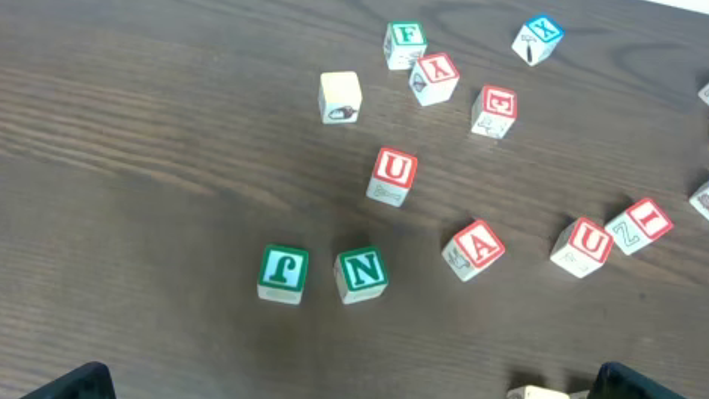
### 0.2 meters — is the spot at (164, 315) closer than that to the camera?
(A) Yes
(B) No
(B)

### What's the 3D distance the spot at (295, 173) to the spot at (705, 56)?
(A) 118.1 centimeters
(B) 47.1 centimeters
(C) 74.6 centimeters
(B)

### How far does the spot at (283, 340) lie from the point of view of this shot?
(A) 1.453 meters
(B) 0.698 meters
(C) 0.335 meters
(C)

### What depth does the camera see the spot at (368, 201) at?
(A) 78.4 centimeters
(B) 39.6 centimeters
(B)

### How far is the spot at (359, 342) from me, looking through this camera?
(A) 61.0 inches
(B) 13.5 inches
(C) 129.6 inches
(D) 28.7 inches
(B)

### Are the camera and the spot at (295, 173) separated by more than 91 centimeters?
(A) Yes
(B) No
(B)

